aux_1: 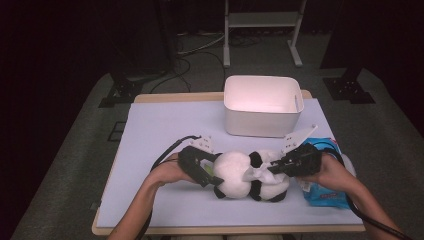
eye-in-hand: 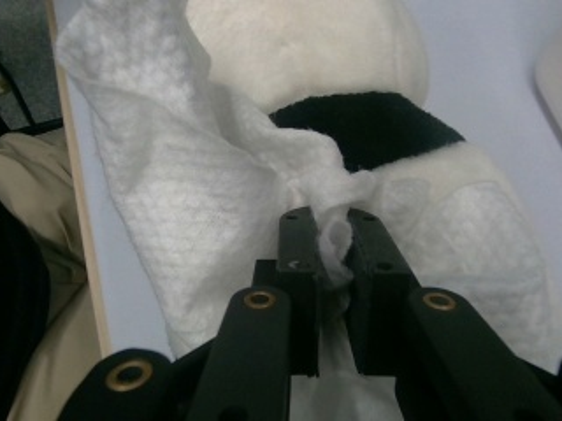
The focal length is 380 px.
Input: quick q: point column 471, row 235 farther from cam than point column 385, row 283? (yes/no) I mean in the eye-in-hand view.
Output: Yes.
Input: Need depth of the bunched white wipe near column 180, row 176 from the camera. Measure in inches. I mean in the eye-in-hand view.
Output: 4.1
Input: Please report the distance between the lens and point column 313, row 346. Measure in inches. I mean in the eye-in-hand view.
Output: 3.0
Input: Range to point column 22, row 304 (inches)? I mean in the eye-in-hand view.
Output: 12.3
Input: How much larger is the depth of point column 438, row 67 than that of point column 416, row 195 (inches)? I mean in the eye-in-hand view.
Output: 6.0
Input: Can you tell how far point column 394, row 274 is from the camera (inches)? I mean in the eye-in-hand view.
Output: 2.9
